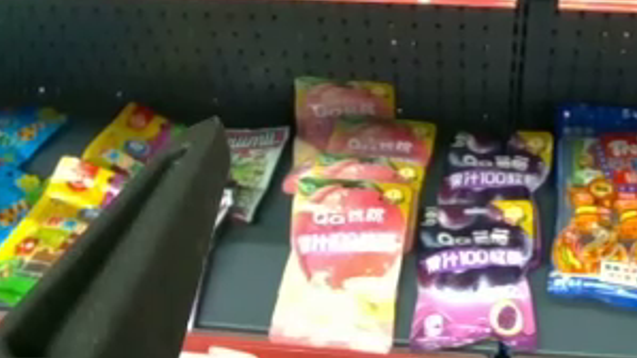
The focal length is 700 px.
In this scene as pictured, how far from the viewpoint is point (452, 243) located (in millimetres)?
664

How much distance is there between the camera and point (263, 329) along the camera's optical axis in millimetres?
649

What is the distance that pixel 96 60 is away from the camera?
0.87 metres

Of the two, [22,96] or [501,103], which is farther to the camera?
[22,96]

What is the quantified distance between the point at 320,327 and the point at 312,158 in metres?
0.20

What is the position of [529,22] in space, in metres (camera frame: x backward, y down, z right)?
(-0.682, -0.157, 0.210)

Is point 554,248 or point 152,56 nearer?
point 554,248

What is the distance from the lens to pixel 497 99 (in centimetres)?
76.0

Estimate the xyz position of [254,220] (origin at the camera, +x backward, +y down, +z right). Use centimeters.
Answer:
(-74.0, 4.2, -6.1)

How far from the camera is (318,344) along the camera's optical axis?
626 millimetres

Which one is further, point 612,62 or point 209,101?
point 209,101

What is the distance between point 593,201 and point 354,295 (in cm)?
24.3

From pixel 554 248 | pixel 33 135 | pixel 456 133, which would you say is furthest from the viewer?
pixel 33 135

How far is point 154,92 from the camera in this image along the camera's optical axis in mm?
885

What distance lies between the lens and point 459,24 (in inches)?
27.97

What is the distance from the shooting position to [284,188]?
75.6cm

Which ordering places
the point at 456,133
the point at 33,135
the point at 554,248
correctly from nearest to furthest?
the point at 554,248 < the point at 456,133 < the point at 33,135

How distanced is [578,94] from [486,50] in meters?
0.11

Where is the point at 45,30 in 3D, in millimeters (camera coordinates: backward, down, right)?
(-858, -166, -297)

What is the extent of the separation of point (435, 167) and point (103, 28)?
39.9cm

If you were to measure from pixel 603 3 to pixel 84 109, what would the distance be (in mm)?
725

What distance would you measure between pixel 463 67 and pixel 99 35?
1.335ft

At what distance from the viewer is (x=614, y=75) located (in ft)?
2.31
